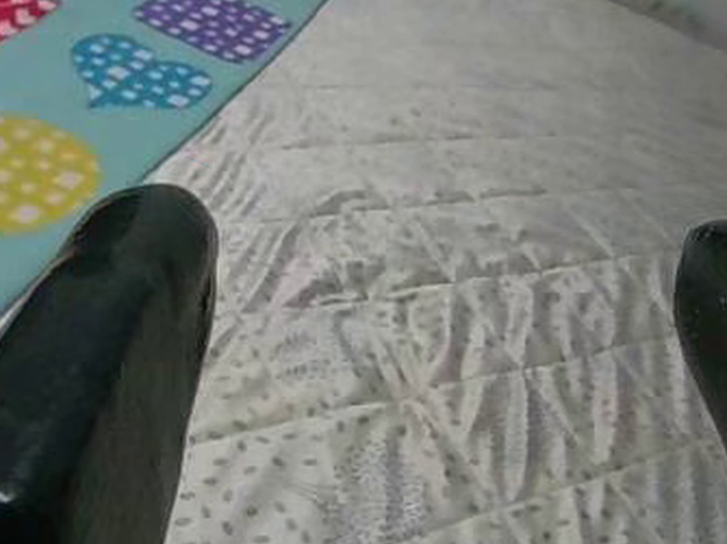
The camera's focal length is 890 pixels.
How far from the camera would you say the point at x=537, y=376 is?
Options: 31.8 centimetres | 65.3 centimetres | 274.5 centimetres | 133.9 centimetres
65.3 centimetres
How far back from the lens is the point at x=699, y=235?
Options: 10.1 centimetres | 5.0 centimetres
10.1 centimetres
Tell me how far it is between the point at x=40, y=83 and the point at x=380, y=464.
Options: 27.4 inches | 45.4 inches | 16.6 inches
16.6 inches
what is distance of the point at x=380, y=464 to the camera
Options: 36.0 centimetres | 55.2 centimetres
55.2 centimetres
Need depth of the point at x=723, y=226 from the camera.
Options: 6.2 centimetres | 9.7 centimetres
9.7 centimetres
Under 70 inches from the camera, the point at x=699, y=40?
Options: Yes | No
Yes
